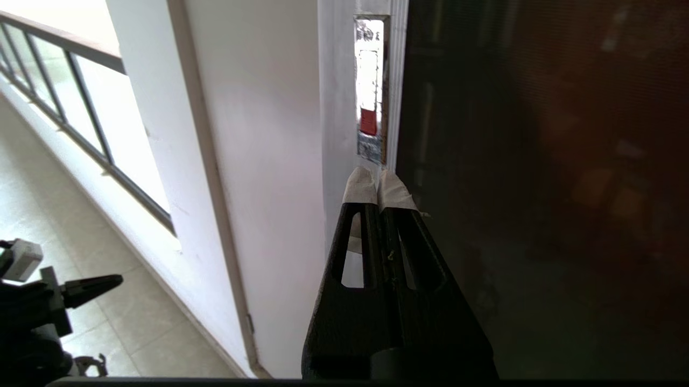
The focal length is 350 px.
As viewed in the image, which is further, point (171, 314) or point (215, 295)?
point (171, 314)

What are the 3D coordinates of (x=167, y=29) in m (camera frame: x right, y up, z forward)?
(-0.390, 0.360, 0.751)

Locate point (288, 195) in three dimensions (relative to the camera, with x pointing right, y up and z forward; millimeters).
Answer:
(-116, -3, 699)

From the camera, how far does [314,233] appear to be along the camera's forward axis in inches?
27.34

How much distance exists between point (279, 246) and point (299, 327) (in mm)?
265

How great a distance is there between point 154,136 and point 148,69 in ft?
0.74

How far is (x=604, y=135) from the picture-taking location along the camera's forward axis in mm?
181

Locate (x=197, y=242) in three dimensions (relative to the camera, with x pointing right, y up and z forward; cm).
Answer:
(-48.2, -15.6, 112.3)

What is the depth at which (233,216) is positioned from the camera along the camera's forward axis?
929mm

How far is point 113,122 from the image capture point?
180.1 centimetres

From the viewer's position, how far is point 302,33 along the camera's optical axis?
1.642ft

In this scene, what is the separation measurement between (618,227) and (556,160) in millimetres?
50

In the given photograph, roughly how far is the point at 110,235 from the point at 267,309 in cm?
199.8

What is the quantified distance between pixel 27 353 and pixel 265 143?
46.5cm

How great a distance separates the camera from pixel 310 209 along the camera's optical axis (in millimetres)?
671

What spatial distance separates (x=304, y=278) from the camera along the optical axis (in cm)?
79.7

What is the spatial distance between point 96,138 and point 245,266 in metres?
1.91

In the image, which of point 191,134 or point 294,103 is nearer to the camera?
point 294,103

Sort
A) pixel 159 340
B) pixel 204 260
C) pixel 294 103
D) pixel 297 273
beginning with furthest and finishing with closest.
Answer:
1. pixel 159 340
2. pixel 204 260
3. pixel 297 273
4. pixel 294 103

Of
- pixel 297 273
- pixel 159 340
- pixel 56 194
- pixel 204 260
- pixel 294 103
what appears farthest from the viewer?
pixel 56 194

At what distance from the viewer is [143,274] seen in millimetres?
2116

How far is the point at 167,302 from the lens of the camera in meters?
1.92

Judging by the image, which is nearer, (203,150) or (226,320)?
(203,150)
